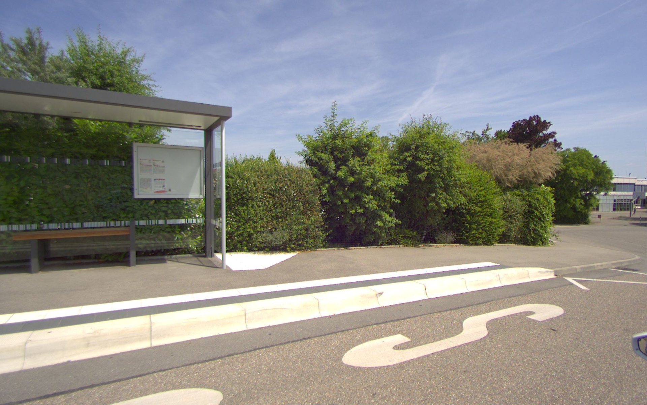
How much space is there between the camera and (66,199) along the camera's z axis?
564 cm

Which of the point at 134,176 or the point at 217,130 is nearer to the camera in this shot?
the point at 217,130

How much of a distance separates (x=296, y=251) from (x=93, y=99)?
15.7ft

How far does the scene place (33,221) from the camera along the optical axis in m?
5.49

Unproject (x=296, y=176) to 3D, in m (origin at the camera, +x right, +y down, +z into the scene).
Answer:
(-0.72, -0.65, 8.00)

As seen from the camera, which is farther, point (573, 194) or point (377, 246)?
point (573, 194)

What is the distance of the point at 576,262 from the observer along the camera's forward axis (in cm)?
823

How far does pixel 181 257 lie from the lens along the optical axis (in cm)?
650

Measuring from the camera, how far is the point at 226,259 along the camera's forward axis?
6.43 metres

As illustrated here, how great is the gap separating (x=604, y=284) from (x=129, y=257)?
8841mm

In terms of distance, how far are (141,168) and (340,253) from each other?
4448 mm

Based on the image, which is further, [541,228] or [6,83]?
[541,228]

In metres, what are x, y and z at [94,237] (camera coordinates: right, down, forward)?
(-4.11, 0.55, 5.90)

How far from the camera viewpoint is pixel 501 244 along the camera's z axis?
11.4 metres

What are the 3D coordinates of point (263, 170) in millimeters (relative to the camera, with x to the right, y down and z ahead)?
(-1478, -778, 7876)

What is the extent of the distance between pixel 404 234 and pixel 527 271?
3.63 meters

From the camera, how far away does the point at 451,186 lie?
32.5 feet

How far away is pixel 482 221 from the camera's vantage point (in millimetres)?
11389

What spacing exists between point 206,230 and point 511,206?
35.7 ft

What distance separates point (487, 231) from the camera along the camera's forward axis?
11.7 meters

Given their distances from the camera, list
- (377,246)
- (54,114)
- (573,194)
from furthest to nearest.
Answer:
(573,194) → (377,246) → (54,114)

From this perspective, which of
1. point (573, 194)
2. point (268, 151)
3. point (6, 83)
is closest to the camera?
point (6, 83)

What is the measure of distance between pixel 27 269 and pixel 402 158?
8.81 m
